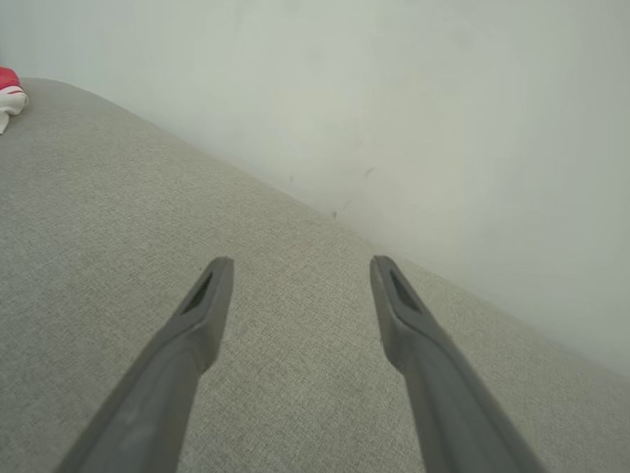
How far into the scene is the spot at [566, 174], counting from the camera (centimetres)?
36.1cm
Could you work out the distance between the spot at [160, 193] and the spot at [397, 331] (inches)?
10.9in
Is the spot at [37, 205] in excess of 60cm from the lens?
no
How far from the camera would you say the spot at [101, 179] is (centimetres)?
29.9cm
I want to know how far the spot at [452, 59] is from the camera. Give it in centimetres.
36.9cm
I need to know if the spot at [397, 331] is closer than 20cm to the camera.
yes
